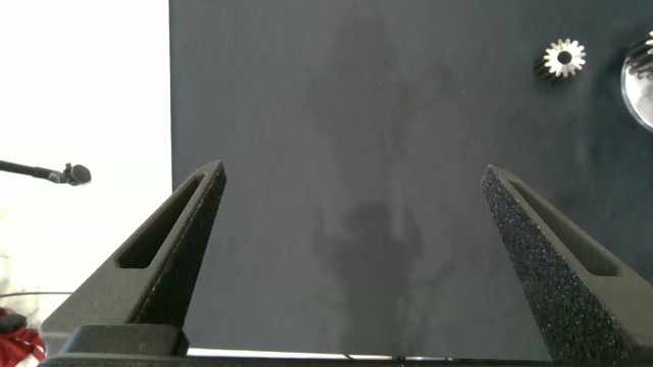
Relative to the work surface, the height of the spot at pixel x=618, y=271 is 0.331 metres.
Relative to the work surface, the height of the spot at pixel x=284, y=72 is 0.000 metres.
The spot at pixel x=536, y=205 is 0.307 metres above the work surface.
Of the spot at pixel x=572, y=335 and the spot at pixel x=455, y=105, the spot at pixel x=455, y=105 is lower.
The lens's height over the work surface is 0.417 metres.
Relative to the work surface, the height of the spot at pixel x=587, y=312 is 0.337 metres.
